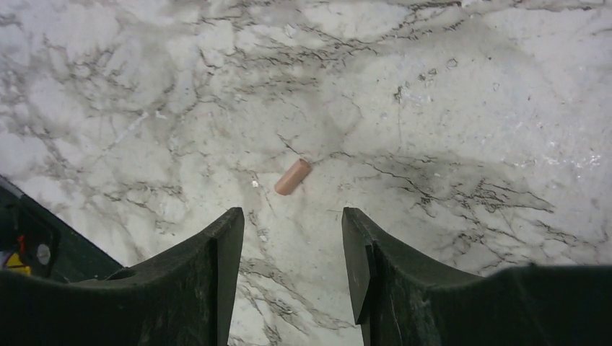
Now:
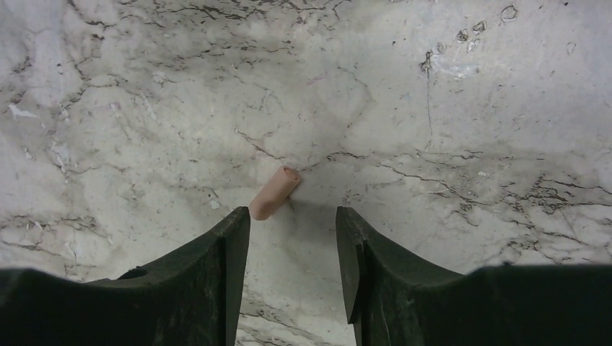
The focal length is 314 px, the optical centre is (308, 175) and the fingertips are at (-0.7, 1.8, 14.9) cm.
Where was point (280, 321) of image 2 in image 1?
[284, 284]
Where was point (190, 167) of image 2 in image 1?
[244, 156]
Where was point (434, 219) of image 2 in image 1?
[401, 208]
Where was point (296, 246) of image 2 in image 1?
[302, 221]
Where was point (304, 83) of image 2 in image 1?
[321, 104]
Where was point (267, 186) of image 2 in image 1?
[287, 173]
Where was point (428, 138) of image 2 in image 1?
[398, 145]
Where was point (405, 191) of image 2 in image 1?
[381, 184]
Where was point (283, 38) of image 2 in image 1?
[311, 76]
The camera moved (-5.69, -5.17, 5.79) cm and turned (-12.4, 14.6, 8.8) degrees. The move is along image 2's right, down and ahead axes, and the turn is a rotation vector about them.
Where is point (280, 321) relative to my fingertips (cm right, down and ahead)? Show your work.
In image 1: (284, 284)
Lens distortion: small
Without the rotation = (284, 284) rotated by (12.4, -14.6, -8.8) degrees = (216, 224)
Disparity in y = 224 - 321 = -97 px
Pixels from centre = 224 - 175 = 49 px
Depth = (focal length * move down - pixels from centre * move ahead) / disparity = (314 * (-5.17) - 49 * 5.79) / (-97) = (-1623.38 - 283.71) / (-97) = -1907.09 / (-97) = 19.7 cm
Right of the camera = (x - centre x) * depth / focal length = (280 - 308) * 19.7 / 314 = -1.8 cm
Down from the camera = (y - centre y) * depth / focal length = (321 - 175) * 19.7 / 314 = 9.2 cm
From the fingertips = (right, down, depth) - fingertips = (-1.8, 9.2, 19.7) - (-0.7, 1.8, 14.9) = (-1.1, 7.4, 4.8) cm
Is that point where the fingertips would close? no
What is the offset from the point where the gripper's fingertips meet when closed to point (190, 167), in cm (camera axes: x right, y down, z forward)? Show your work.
In image 1: (244, 156)
Lens distortion: small
Without the rotation = (244, 156) rotated by (12.4, -14.6, -8.8) degrees = (142, 99)
Disparity in y = 99 - 167 = -68 px
Pixels from centre = 99 - 175 = -76 px
Depth = (focal length * move down - pixels from centre * move ahead) / disparity = (314 * (-5.17) - (-76) * 5.79) / (-68) = (-1623.38 - (-440.04)) / (-68) = -1183.34 / (-68) = 17.4 cm
Right of the camera = (x - centre x) * depth / focal length = (190 - 308) * 17.4 / 314 = -6.5 cm
Down from the camera = (y - centre y) * depth / focal length = (167 - 175) * 17.4 / 314 = -0.4 cm
From the fingertips = (right, down, depth) - fingertips = (-6.5, -0.4, 17.4) - (-0.7, 1.8, 14.9) = (-5.8, -2.2, 2.5) cm
Is that point where the fingertips would close? no
